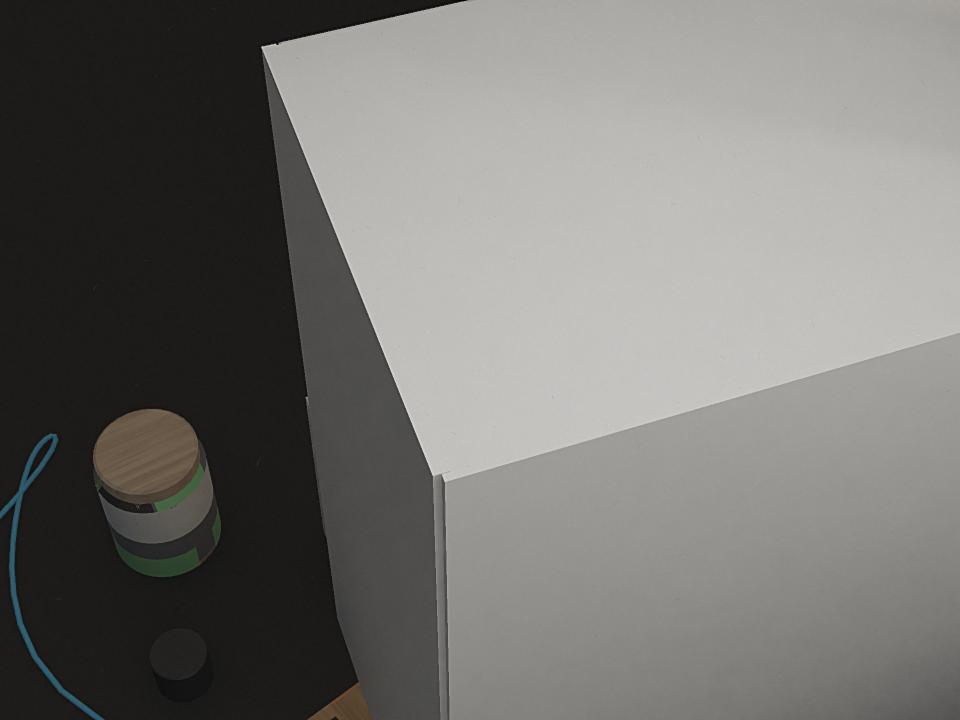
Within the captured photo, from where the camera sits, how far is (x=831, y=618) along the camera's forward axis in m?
0.777

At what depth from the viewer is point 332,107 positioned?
2.234 ft

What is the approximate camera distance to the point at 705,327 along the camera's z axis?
0.608m

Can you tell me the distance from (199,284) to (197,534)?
0.267 metres

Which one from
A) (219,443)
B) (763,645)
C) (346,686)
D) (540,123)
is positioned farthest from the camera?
(219,443)

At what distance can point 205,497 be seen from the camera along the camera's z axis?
1.091m

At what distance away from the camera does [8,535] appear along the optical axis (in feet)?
3.776

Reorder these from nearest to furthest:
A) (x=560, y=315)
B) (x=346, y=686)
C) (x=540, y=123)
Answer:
(x=560, y=315), (x=540, y=123), (x=346, y=686)

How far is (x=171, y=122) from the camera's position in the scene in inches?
55.59

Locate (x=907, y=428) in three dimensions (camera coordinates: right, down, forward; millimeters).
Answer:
(174, 28, 653)

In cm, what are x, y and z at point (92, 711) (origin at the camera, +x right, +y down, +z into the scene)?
(-25.8, 23.4, 106.4)

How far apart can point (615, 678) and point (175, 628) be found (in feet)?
1.379

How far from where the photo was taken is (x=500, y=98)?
2.247ft

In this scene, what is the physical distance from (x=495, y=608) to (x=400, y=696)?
22.6 cm

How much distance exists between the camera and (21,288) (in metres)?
1.293

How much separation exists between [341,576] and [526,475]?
44.3cm

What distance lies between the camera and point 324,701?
3.520 ft

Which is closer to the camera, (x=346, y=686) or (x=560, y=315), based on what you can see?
(x=560, y=315)

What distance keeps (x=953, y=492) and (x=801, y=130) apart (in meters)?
0.178

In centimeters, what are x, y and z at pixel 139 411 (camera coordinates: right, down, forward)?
(-23.1, 3.5, 108.4)

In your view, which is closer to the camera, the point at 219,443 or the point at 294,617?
the point at 294,617

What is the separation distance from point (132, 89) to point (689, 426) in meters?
0.969
